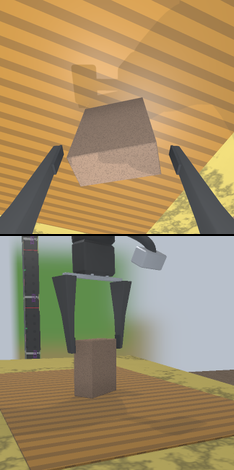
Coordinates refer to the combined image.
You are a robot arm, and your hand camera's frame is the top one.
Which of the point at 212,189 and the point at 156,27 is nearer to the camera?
the point at 156,27

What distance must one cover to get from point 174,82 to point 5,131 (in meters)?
0.240

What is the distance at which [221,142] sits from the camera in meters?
0.251

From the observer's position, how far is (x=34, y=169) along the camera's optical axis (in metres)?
0.281

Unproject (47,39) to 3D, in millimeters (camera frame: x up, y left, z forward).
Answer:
(84, 76, 186)

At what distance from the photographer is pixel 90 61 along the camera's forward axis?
197 millimetres

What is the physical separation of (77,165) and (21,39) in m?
0.149

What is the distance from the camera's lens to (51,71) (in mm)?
203

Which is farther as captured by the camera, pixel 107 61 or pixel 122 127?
pixel 107 61

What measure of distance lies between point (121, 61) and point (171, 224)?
34.6 cm

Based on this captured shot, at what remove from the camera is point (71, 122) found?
0.237m

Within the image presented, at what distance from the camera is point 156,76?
20.5 centimetres

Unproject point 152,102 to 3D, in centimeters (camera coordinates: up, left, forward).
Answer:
(1.8, -4.6, 22.1)

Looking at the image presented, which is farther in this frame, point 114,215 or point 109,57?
point 114,215

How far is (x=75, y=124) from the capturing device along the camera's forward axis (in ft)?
0.781

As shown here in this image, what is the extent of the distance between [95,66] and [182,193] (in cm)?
26.7

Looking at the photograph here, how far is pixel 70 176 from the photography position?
0.946 feet
